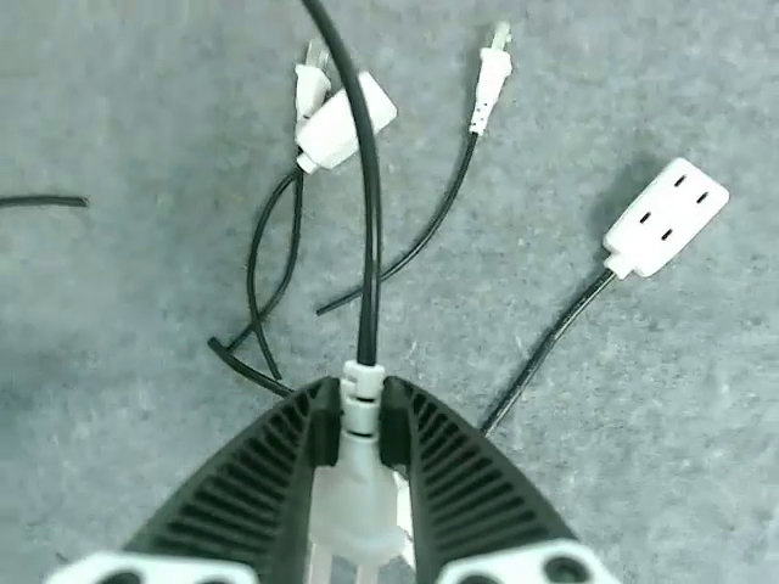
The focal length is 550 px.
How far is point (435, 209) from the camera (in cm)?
28.5
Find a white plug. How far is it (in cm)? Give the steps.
Location: (683, 200)
Edges: (636, 199), (684, 245)
Apparent size = sqrt((684 - 636)**2 + (245 - 199)**2) = 66 px
True size ~ 3.0 cm
Distance from the camera = focal length * true size / apparent size = 550 * 3.0 / 66 = 25.0 cm
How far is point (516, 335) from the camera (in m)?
0.270
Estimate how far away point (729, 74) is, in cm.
26.4
